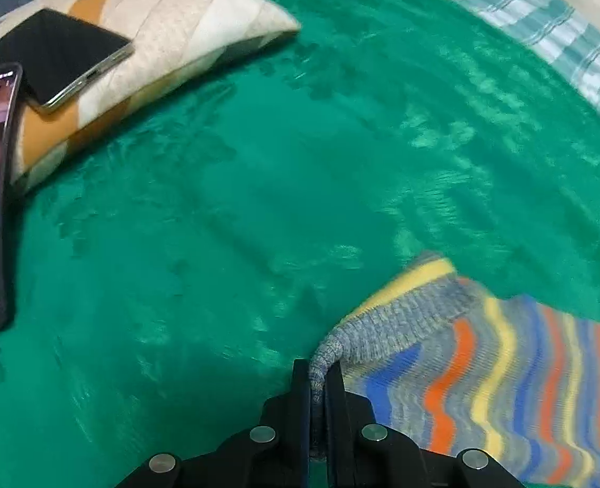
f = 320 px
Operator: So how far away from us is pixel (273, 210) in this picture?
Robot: About 160 mm
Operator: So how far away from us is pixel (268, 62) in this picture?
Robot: About 231 mm
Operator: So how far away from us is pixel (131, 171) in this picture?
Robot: About 165 mm
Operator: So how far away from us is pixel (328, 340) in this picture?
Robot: About 124 mm
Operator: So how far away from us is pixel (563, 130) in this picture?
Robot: About 309 mm
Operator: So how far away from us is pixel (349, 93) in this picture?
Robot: About 219 mm
